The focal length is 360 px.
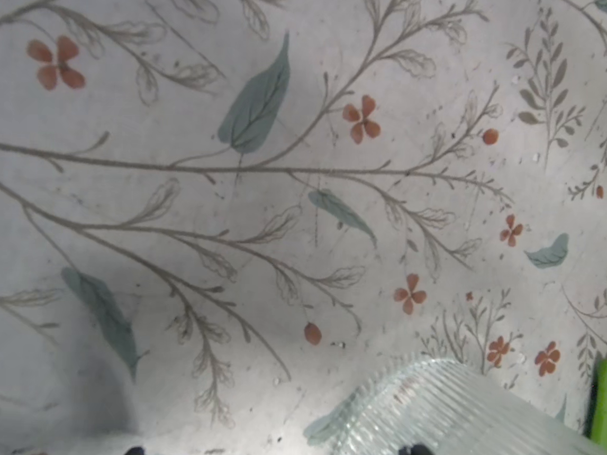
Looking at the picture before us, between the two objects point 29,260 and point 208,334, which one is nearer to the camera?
point 29,260

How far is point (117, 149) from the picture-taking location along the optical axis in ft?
0.302

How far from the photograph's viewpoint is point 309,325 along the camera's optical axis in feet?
0.394

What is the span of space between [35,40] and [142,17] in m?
0.026

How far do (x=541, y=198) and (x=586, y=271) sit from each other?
5.1 cm

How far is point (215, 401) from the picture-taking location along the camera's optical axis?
10.8cm

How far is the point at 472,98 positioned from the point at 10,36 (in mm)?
143

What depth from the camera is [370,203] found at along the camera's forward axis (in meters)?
0.127

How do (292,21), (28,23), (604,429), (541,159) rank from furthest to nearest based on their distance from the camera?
(604,429)
(541,159)
(292,21)
(28,23)

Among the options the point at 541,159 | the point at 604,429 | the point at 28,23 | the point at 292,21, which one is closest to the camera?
the point at 28,23

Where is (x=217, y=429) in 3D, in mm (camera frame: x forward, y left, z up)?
(108, 28, -62)

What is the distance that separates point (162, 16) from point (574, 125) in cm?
16.9

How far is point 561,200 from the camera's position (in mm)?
169

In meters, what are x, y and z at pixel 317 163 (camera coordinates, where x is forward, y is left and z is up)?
(0.117, -0.004, 0.018)

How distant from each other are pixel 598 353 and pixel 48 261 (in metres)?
0.251

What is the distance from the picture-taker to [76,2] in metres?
0.087

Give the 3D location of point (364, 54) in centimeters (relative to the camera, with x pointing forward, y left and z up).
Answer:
(12.1, -1.9, 5.1)

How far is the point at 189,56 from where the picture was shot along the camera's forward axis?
9.8 centimetres

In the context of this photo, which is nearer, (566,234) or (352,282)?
(352,282)

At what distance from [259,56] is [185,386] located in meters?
0.094

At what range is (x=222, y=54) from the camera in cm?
10.2

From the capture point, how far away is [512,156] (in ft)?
0.503

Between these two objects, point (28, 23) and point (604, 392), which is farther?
point (604, 392)
